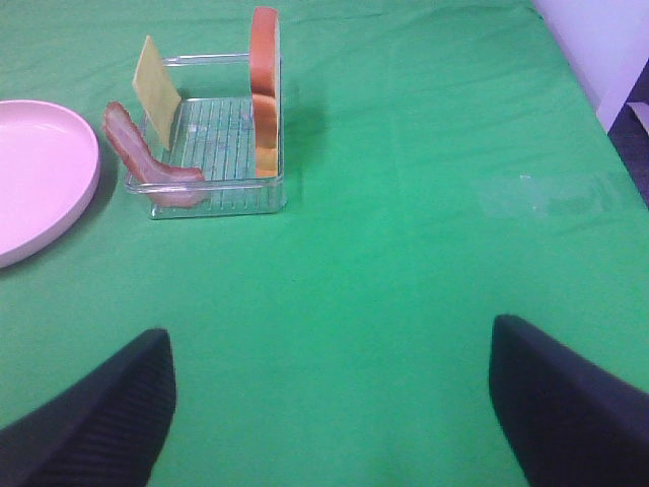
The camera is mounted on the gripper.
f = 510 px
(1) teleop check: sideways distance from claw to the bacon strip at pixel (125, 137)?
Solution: About 15.9 cm to the left.
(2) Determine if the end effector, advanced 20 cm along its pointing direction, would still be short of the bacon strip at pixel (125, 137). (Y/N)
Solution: Y
